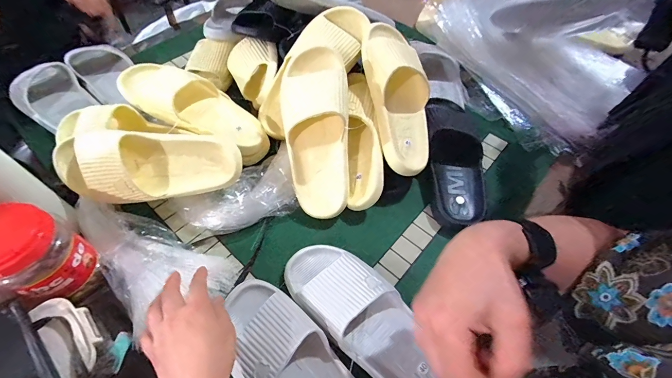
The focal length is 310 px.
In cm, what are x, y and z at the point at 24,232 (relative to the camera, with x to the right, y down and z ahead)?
(-35.7, 5.0, 34.8)

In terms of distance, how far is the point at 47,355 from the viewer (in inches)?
12.65

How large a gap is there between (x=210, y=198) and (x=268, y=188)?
3.57 inches

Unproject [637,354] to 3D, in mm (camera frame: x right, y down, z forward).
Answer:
(208, 114, 220)

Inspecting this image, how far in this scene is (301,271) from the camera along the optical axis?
437 mm

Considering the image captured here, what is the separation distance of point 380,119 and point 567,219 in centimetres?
28.7

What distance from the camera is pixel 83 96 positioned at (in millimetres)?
615

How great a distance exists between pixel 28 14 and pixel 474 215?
1.055m

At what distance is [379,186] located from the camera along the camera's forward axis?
48.8 cm

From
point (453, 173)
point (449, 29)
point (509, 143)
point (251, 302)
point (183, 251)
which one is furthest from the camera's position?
point (449, 29)

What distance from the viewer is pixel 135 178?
44.3cm

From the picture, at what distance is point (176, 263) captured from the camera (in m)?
0.434

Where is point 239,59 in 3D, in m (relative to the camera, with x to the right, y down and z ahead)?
(-0.196, -0.260, 0.623)

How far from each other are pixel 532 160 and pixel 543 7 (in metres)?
0.331

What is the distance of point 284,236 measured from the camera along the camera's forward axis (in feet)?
1.618

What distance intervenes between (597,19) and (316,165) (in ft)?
1.985

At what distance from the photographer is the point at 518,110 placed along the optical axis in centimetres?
61.9

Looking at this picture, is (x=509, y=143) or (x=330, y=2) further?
(x=509, y=143)

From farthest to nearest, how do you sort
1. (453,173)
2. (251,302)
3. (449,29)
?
1. (449,29)
2. (453,173)
3. (251,302)

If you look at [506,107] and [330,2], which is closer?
[330,2]

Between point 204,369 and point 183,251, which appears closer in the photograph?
point 204,369

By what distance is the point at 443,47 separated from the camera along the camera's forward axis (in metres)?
0.731

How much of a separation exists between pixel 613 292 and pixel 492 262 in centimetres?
14.3
